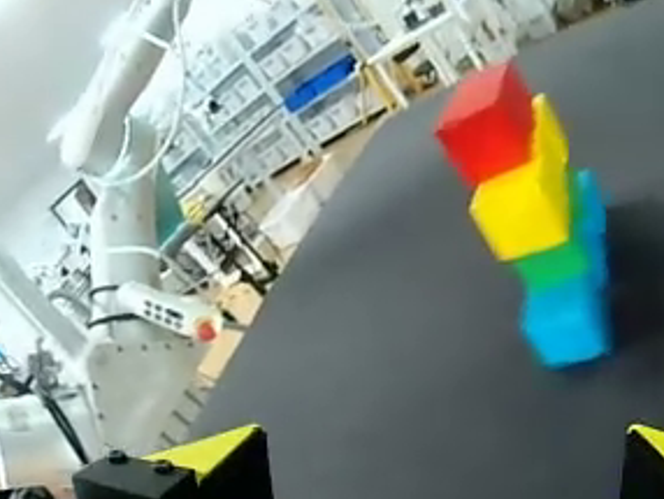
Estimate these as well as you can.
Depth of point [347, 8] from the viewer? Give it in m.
Around 4.267 m.
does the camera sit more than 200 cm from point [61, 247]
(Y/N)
Y.
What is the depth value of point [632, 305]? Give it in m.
Around 0.199 m.
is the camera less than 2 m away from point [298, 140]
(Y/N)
N.
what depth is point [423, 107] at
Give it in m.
Around 0.722 m.
